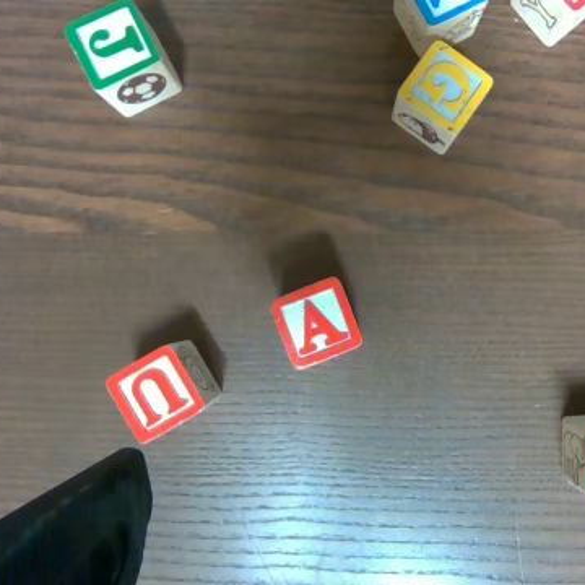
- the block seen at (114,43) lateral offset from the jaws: 10 centimeters left
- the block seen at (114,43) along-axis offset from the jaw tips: 16 centimeters
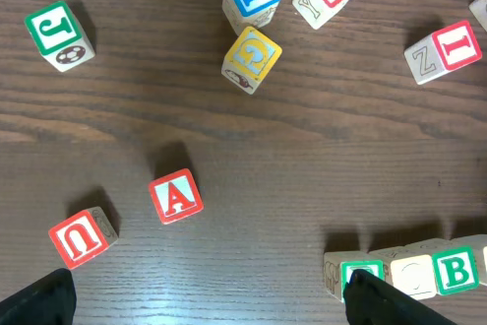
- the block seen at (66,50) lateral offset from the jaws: 10 centimeters left
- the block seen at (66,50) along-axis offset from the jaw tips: 16 centimeters
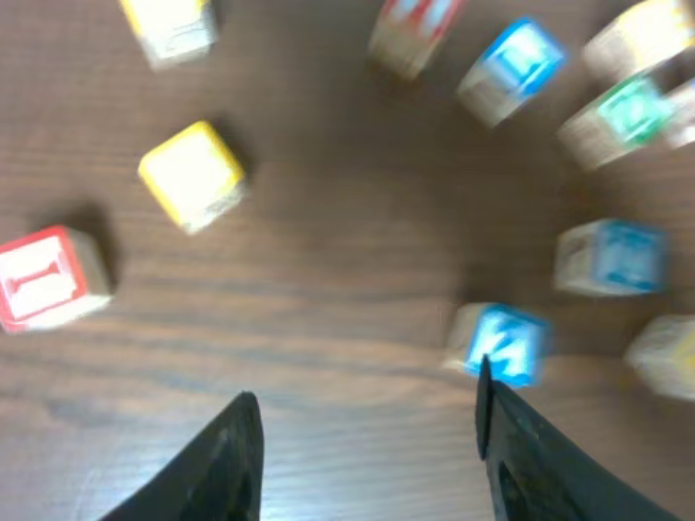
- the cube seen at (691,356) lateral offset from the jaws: 15 centimeters right
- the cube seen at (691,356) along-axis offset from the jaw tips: 11 centimeters
